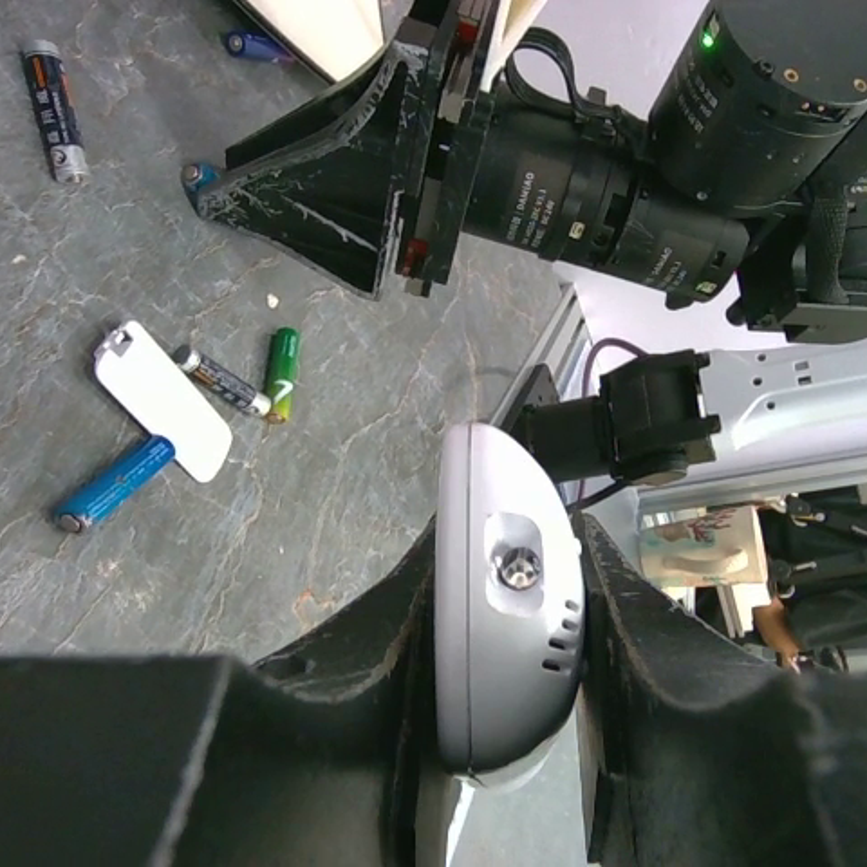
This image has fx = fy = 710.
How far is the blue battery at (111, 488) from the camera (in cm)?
21.8
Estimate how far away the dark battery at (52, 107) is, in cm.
21.2
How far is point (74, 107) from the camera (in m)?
0.235
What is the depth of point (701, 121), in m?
0.212
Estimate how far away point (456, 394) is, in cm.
47.4
